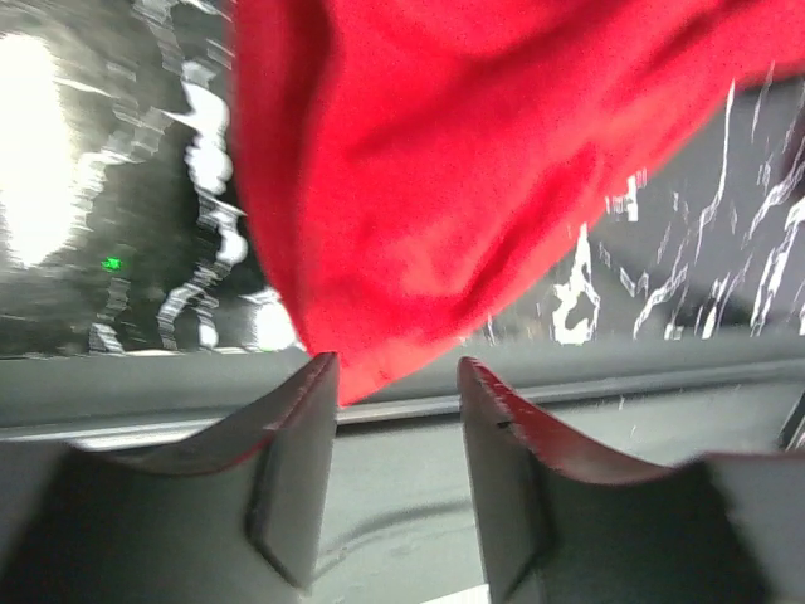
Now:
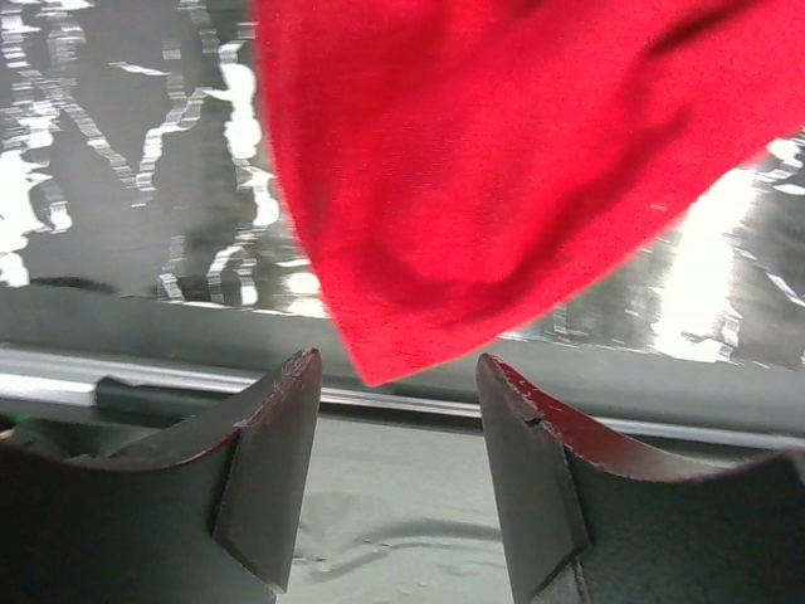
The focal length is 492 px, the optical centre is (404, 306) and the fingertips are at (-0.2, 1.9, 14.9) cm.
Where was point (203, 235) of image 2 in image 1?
[152, 276]
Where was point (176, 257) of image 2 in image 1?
[117, 302]
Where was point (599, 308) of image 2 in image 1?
[515, 311]
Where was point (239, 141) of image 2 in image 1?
[204, 170]
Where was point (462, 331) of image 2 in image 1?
[430, 345]
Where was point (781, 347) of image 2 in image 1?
[624, 325]
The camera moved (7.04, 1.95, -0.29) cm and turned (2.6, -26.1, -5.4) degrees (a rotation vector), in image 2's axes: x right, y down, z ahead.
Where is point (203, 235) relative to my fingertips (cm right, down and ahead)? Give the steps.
In image 1: (152, 276)
Lens distortion: small
Without the rotation = (152, 276) rotated by (-2.6, 26.1, 5.4) degrees = (398, 290)
Parallax in x = 398 - 203 = 195 px
Pixels from centre = 398 - 404 = -6 px
Depth = (focal length · move right - pixels from centre · move ahead) / parallax = (492 · 7.04 - (-6) · (-0.29)) / 195 = (3463.68 - 1.74) / 195 = 3461.94 / 195 = 17.8 cm
Right of the camera = (x - centre x) · depth / focal length = (203 - 404) · 17.8 / 492 = -7.3 cm
Down from the camera = (y - centre y) · depth / focal length = (235 - 306) · 17.8 / 492 = -2.6 cm
Offset = (right, down, depth) - fingertips = (-7.3, -2.6, 17.8) - (-0.2, 1.9, 14.9) = (-7.1, -4.5, 2.9) cm
If I closed now, would that point be between the fingertips? no
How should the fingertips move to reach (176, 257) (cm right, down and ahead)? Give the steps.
In image 1: (117, 302)
Lens distortion: small
Without the rotation = (117, 302) rotated by (-2.6, 26.1, 5.4) degrees = (368, 310)
Parallax in x = 368 - 176 = 192 px
Pixels from centre = 368 - 404 = -36 px
Depth = (focal length · move right - pixels from centre · move ahead) / parallax = (492 · 7.04 - (-36) · (-0.29)) / 192 = (3463.68 - 10.44) / 192 = 3453.24 / 192 = 18.0 cm
Right of the camera = (x - centre x) · depth / focal length = (176 - 404) · 18.0 / 492 = -8.3 cm
Down from the camera = (y - centre y) · depth / focal length = (257 - 306) · 18.0 / 492 = -1.8 cm
Offset = (right, down, depth) - fingertips = (-8.3, -1.8, 18.0) - (-0.2, 1.9, 14.9) = (-8.1, -3.7, 3.1) cm
If I closed now, would that point be between the fingertips? no
